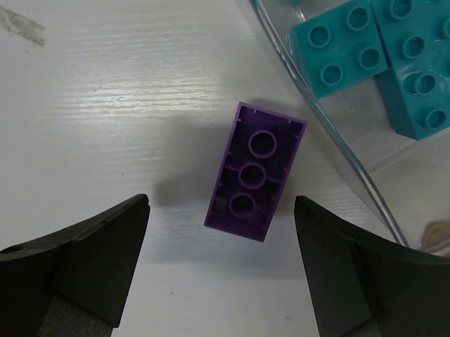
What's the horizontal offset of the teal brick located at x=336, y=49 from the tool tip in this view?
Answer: 2 in to the right or so.
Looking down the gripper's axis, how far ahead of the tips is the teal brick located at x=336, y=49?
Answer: 1 in forward.
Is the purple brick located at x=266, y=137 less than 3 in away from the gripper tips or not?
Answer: yes
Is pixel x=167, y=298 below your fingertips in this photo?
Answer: Yes.
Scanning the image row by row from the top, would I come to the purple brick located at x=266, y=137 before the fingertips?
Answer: Yes.
